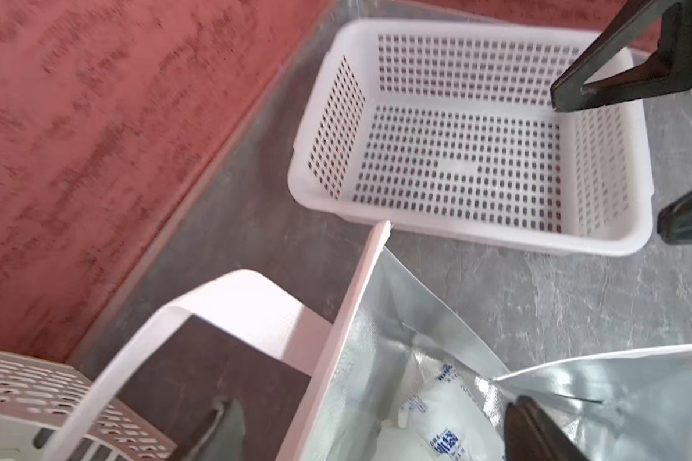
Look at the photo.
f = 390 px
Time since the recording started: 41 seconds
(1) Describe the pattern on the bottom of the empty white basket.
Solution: It has rows of small slotted holes in a regular grid.
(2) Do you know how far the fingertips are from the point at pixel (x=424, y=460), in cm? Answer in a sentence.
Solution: Measured at the fingertips, my distance to the point at pixel (x=424, y=460) is 29.1 centimeters.
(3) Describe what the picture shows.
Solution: An open bag with a silver lining and a pale handle holds a white packet with blue printing, beside white perforated plastic baskets on a grey surface next to a red wall.
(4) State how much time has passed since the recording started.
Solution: 41 seconds
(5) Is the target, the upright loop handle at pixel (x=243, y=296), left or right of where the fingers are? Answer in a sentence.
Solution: The upright loop handle at pixel (x=243, y=296) is positioned to the gripper's left.
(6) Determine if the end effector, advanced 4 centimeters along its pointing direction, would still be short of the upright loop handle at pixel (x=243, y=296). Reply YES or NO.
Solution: YES
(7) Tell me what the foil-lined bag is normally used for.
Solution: Keeping food or drinks cold or warm
